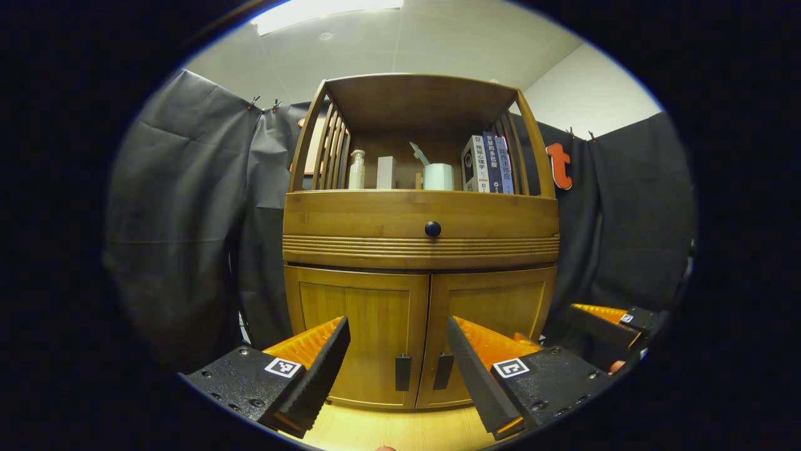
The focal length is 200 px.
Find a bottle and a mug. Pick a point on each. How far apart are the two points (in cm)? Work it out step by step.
Bottle: pixel (357, 168), depth ≈ 53.9 cm
Mug: pixel (438, 173), depth ≈ 45.4 cm
Difference across the image ≈ 21.7 cm
Depth difference = 53.9 - 45.4 = 8.5 cm
Total distance = √(difference across the image² + depth difference²) = √(21.7² + 8.5²) = 23.3 cm
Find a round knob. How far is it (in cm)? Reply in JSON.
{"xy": [432, 227], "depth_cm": 30.3}
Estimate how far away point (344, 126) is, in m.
0.619
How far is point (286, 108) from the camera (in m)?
0.679
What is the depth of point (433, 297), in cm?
31.5
